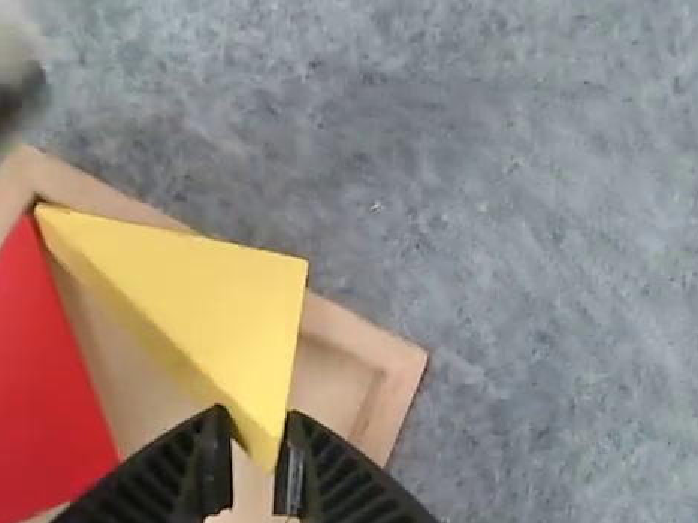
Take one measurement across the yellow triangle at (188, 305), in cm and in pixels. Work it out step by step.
Real span ≈ 3.3 cm
Opposite edges: (145, 348), (247, 247)
Span in pixels = √((247 − 145)² + (348 − 247)²) = 144 px
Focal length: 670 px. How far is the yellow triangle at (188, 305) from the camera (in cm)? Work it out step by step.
Depth = focal length × real span ÷ span in pixels = 670 × 3.3 ÷ 144 = 15.4 cm
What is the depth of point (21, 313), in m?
0.16
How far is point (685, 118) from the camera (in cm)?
22.8
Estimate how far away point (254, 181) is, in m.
0.19
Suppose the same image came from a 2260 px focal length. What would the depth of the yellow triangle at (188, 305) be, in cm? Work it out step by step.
Depth = focal length × real span ÷ span in pixels = 2260 × 3.3 ÷ 144 = 51.8 cm
